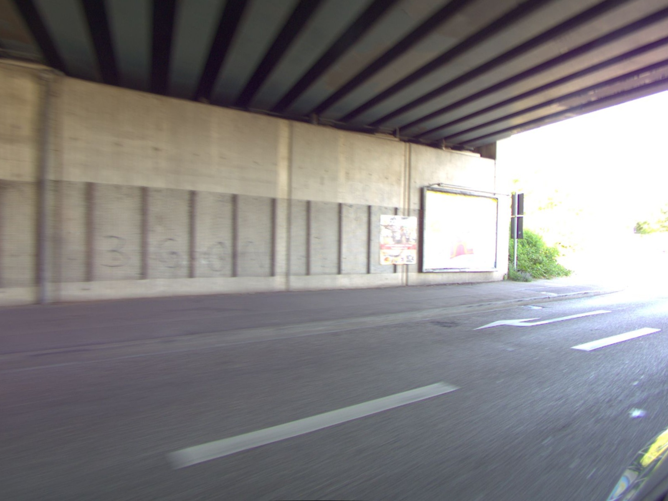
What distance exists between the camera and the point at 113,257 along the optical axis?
8.81m

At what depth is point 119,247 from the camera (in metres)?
8.88

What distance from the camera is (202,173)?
9.82 m

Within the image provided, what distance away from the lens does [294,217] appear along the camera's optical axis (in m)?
11.2

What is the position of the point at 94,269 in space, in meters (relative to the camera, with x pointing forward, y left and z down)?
(8.62, 5.10, 0.39)

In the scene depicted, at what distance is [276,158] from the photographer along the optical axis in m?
10.9

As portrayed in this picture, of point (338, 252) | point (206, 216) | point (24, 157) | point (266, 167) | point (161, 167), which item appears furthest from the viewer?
point (338, 252)

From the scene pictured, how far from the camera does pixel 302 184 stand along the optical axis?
1129cm

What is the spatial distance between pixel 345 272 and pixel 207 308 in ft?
16.0

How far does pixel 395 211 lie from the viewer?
43.0ft

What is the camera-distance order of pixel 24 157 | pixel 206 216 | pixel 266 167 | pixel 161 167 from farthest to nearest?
pixel 266 167, pixel 206 216, pixel 161 167, pixel 24 157

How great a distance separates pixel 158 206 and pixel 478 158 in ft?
36.6

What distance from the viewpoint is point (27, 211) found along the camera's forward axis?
7940mm

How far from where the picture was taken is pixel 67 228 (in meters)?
8.35

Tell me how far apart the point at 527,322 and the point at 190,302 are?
22.7ft

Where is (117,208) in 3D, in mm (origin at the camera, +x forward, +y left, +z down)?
(8824, 4707, -886)

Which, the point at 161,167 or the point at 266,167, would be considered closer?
the point at 161,167

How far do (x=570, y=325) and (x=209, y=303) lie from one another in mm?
7140

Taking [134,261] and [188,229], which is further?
[188,229]

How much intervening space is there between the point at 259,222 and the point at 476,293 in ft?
20.4

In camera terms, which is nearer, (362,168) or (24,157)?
(24,157)

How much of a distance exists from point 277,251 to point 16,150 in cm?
595

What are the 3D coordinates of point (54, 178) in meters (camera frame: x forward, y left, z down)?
(8.22, 5.70, -1.42)
